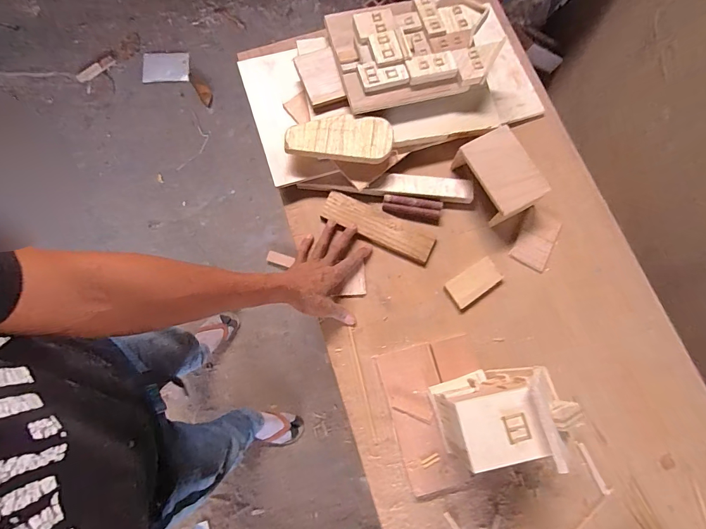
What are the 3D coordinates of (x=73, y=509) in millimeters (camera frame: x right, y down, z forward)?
(-209, 184, 268)

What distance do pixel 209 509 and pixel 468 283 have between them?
3.931 feet

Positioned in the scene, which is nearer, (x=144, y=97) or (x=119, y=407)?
(x=119, y=407)

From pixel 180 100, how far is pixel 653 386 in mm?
1758

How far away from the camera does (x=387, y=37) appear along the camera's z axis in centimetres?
57.9

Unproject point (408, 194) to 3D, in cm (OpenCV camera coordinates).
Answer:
(9.3, -11.8, 60.2)

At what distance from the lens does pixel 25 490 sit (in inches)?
9.33

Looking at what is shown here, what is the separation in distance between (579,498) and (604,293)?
0.304m

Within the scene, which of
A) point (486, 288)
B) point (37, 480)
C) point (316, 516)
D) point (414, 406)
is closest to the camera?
point (37, 480)

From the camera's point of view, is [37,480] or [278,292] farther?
[278,292]

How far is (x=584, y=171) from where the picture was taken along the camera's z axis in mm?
624

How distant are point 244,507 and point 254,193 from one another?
1118 mm

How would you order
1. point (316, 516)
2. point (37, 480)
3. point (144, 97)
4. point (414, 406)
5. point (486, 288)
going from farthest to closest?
point (144, 97) > point (316, 516) > point (486, 288) > point (414, 406) > point (37, 480)

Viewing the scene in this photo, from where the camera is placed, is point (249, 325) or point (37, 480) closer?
point (37, 480)

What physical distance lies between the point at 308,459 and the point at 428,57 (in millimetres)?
1237

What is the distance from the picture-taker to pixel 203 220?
1.402m

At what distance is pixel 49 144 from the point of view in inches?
57.58

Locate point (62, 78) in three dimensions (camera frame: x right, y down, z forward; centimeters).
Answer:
(-123.1, -79.0, 151.8)

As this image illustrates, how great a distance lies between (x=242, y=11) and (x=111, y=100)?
2.298ft

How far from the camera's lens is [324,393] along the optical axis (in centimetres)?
128.5

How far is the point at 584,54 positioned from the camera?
105.7 centimetres

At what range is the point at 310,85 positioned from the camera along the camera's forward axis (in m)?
0.597

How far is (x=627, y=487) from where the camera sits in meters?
0.509
